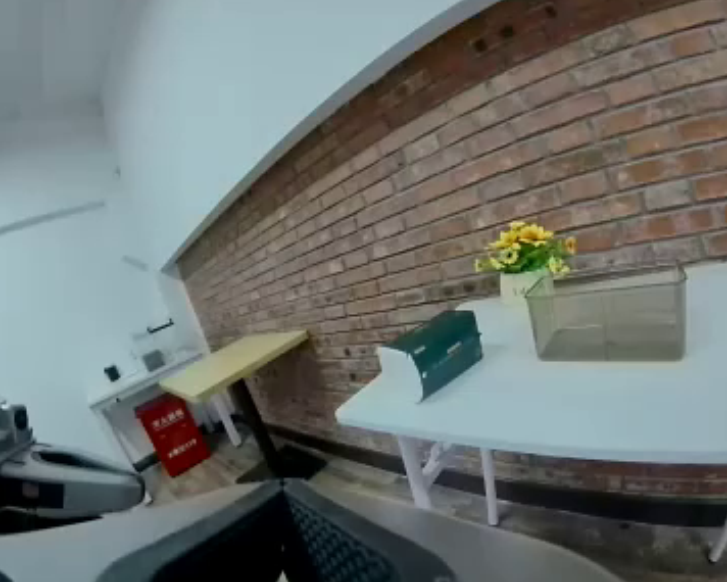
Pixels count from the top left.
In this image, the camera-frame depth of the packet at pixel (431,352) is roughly 43.6 cm.
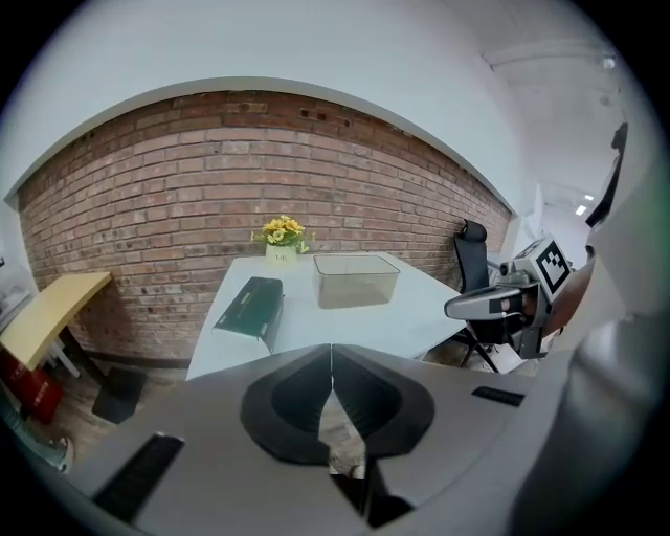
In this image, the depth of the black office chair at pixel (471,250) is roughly 105.4 cm.
